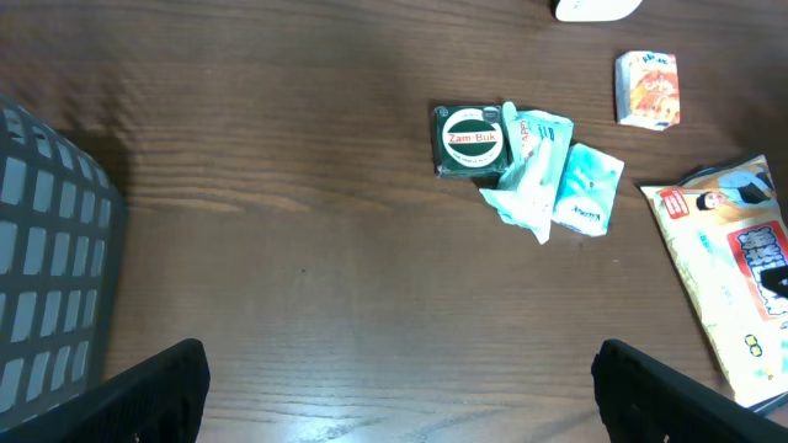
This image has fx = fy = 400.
Relative to my gripper, is the teal packet near (x=592, y=174) on the left or the right?
right

side-to-side offset of the dark green Zam-Buk tin near (x=472, y=153) from fingertips
I need it in centimetres.
6.8 right

If I'm looking through this camera, how far away is the teal packet near (x=592, y=174)? I need it in centimetres.
36.3

Please tell me the depth of the dark green Zam-Buk tin near (x=472, y=153) as seen from the camera. I need it in centimetres.
36.0

